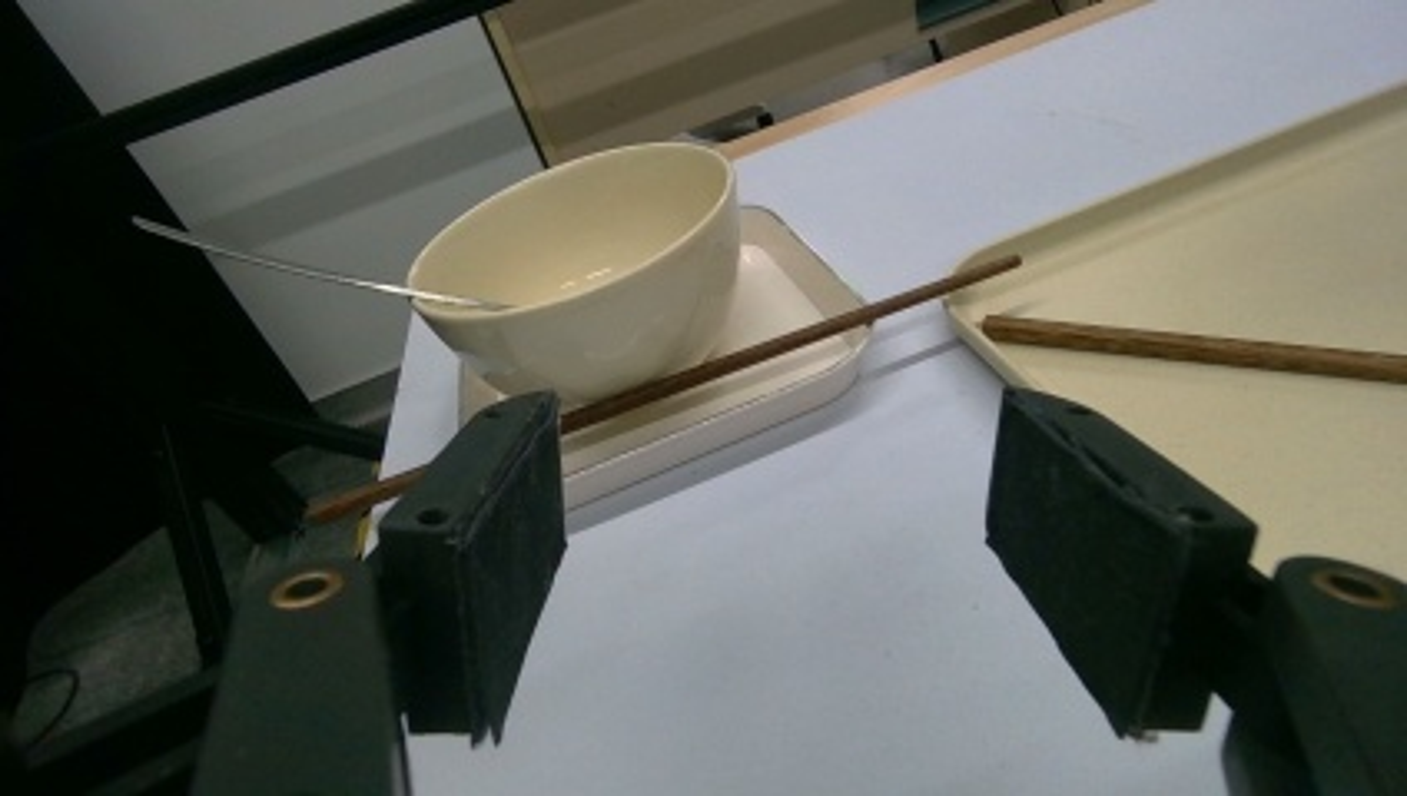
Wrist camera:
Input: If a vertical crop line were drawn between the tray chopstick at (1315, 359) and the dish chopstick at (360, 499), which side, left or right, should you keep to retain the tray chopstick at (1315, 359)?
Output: Right.
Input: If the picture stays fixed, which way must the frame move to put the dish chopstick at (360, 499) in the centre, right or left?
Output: Left.
